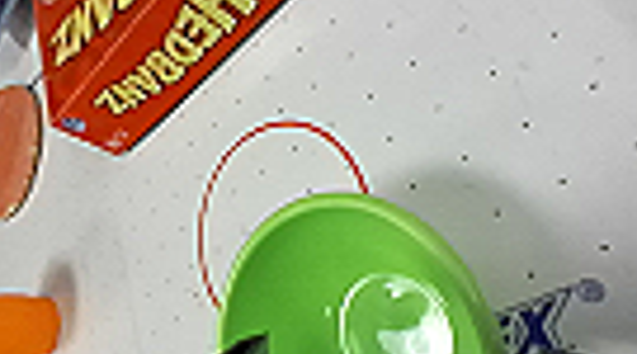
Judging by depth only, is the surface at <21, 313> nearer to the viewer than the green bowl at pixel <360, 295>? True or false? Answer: False.
